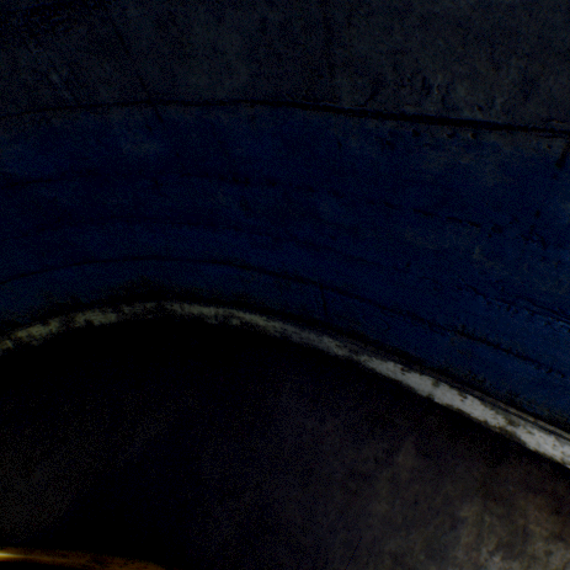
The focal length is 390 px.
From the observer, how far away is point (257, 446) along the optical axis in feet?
7.26

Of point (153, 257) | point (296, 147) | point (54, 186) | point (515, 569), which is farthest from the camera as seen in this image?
point (153, 257)

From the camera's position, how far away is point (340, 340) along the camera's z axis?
2.37 m

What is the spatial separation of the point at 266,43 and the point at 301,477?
195cm

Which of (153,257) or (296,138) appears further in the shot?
(153,257)

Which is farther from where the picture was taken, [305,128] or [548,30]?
[305,128]

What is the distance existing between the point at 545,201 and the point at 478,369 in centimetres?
102

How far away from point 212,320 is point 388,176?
1780 mm

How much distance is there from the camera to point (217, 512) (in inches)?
80.5

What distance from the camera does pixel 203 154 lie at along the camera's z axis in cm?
160

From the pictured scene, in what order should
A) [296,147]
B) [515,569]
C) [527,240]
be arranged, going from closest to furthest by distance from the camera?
1. [527,240]
2. [296,147]
3. [515,569]

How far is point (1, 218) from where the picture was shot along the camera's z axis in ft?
7.15

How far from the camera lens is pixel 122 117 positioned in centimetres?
158

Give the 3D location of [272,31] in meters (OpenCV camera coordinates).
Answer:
(-0.04, -0.70, 1.09)

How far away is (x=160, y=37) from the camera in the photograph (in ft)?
4.08

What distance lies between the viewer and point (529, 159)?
1.02 metres

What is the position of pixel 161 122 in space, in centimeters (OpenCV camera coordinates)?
(-50, -65, 155)

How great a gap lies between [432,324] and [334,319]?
0.60 m

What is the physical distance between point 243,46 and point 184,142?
0.53m

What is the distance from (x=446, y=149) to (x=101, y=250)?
6.77 feet

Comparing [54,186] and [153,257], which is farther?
[153,257]

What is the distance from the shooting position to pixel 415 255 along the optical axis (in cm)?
150

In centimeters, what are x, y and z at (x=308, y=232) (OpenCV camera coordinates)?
(9, -23, 173)
